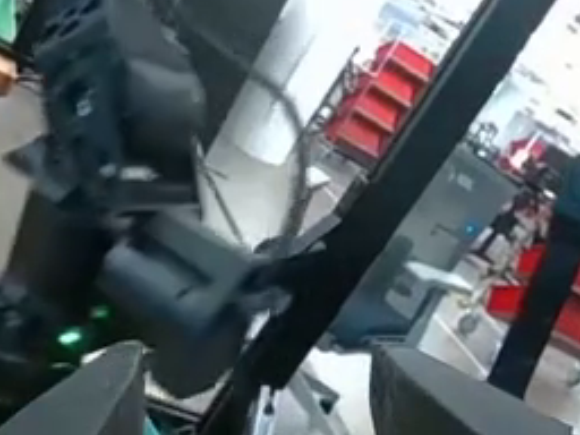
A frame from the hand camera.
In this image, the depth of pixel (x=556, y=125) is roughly 462.2 centimeters.
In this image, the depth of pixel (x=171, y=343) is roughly 33.2 centimeters.
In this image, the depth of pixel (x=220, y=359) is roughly 35.5 centimeters.
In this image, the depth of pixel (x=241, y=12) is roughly 444.0 centimeters.
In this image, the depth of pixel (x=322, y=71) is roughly 512.8 centimeters.
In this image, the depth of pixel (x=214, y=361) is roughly 34.8 centimeters.
